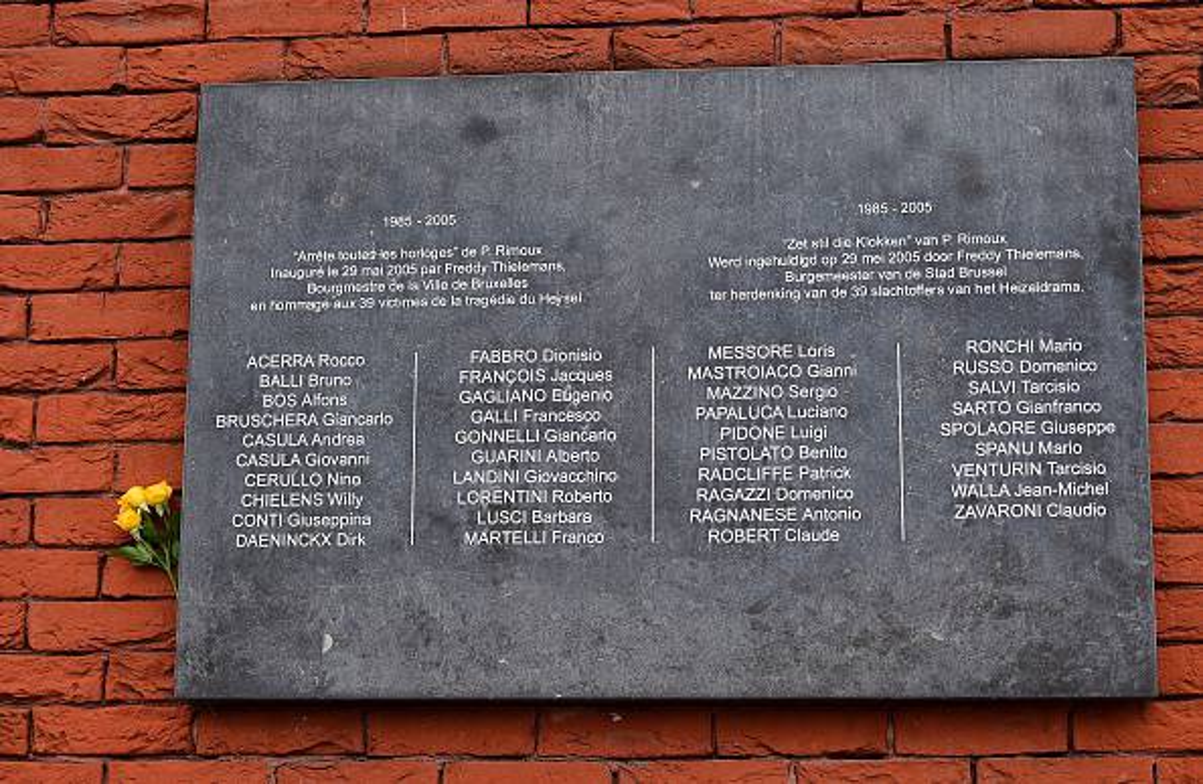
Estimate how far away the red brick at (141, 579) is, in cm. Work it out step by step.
Edges: (100, 586), (172, 586)
True size ≈ 13.2 cm
Size in pixels = 172 - 100 = 72 px
Focal length ≈ 1520 px
Distance from the camera = focal length · true size / size in pixels = 1520 · 13.2 / 72 = 278.7 cm
